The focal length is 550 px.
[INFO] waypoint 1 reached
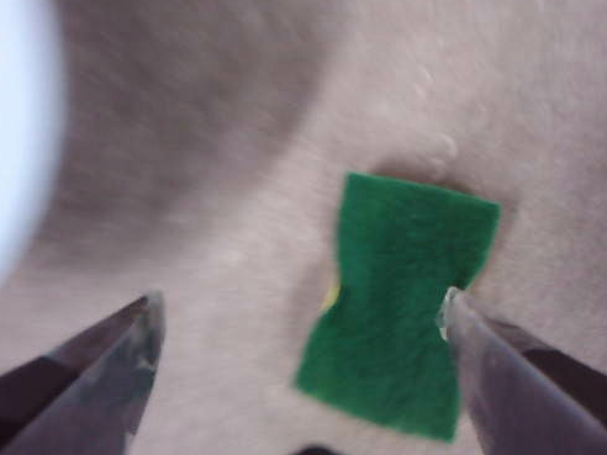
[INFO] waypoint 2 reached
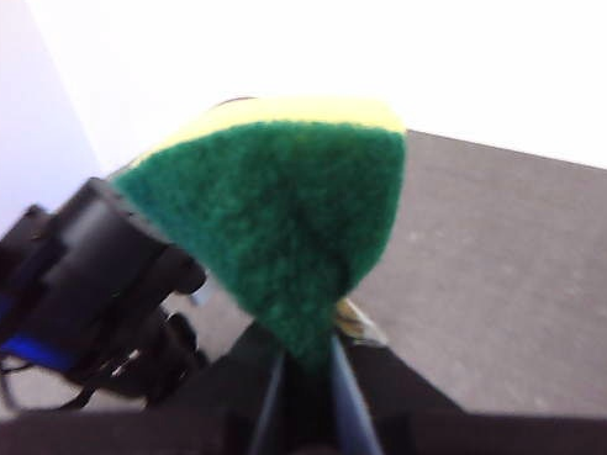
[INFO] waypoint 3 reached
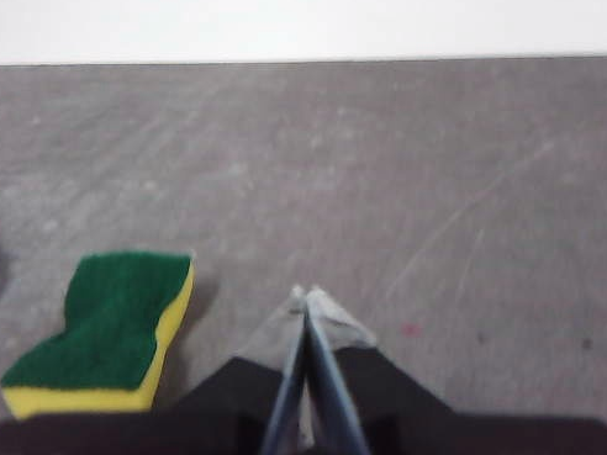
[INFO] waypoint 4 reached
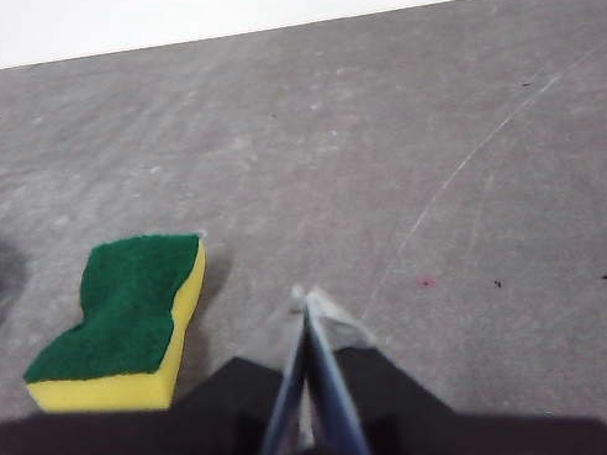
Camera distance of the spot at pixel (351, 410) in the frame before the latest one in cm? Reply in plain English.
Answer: The depth of the spot at pixel (351, 410) in the frame before the latest one is 8cm.
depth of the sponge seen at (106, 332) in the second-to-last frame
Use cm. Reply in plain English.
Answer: The sponge seen at (106, 332) in the second-to-last frame lies at roughly 28cm from the camera.
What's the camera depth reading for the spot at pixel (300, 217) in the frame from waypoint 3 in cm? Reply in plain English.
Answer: Measured from the camera, the spot at pixel (300, 217) in the frame from waypoint 3 is 42cm away.
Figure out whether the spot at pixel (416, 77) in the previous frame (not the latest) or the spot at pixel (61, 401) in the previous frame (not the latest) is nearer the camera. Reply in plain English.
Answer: Looking at the spot at pixel (61, 401) in the previous frame (not the latest) and the spot at pixel (416, 77) in the previous frame (not the latest), the camera sits closer to the spot at pixel (61, 401) in the previous frame (not the latest).
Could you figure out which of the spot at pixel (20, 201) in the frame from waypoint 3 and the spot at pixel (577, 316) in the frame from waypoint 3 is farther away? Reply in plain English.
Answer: Given the spot at pixel (20, 201) in the frame from waypoint 3 and the spot at pixel (577, 316) in the frame from waypoint 3, the farther one from the lens is the spot at pixel (20, 201) in the frame from waypoint 3.
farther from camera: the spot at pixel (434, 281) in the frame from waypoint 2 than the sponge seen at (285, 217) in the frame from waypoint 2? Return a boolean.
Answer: True
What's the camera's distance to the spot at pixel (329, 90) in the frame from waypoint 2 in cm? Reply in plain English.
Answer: The estimated depth of the spot at pixel (329, 90) in the frame from waypoint 2 from the camera is 92cm.
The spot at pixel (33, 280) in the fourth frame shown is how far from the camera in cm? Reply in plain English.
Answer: The distance between the lens and the spot at pixel (33, 280) in the fourth frame shown is 38cm.
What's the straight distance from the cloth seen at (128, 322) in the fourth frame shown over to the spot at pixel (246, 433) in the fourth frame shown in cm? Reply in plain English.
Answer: The distance separating the cloth seen at (128, 322) in the fourth frame shown and the spot at pixel (246, 433) in the fourth frame shown is roughly 23cm.
